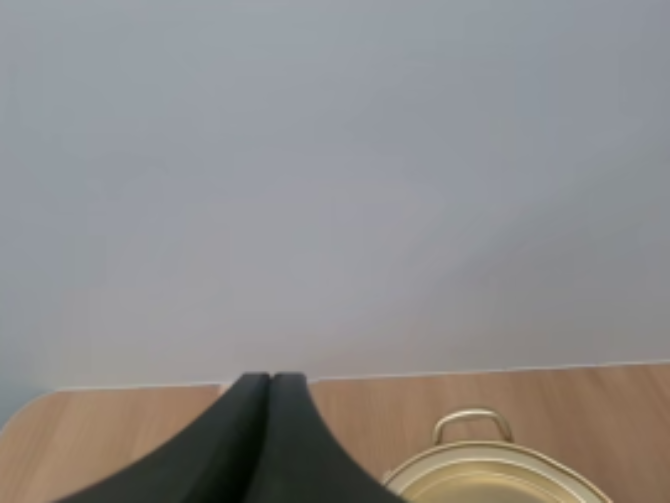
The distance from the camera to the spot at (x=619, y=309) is 0.425 metres.
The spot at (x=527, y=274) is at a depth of 0.404 metres.
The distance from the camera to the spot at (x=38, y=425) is 0.497 metres.
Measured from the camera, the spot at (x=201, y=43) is 0.291 metres away.
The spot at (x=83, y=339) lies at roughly 0.469 metres from the camera.
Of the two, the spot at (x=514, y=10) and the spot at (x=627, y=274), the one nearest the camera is the spot at (x=514, y=10).
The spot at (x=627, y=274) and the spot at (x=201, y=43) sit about 0.348 metres from each other.
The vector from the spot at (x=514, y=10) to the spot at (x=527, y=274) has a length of 0.200 metres.
